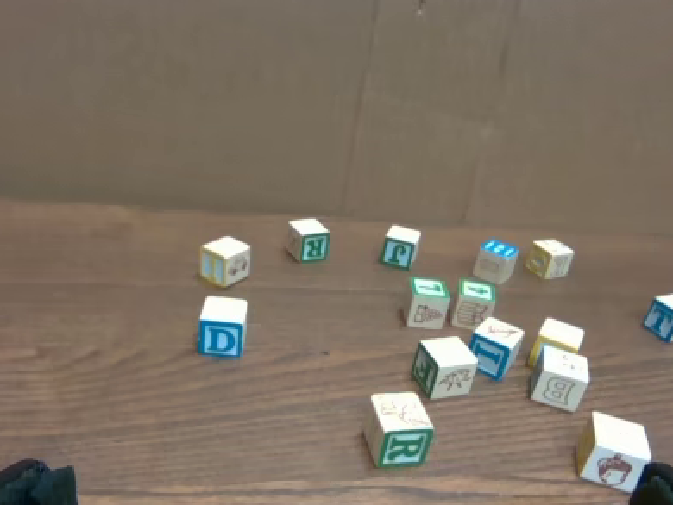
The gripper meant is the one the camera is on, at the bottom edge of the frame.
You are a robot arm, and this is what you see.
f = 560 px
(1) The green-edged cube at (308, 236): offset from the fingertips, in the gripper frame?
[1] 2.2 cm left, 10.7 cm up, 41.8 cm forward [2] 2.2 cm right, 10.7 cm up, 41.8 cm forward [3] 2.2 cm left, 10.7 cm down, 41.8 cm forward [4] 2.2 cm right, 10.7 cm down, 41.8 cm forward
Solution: 3
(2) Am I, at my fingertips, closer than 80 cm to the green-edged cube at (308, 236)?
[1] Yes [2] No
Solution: 1
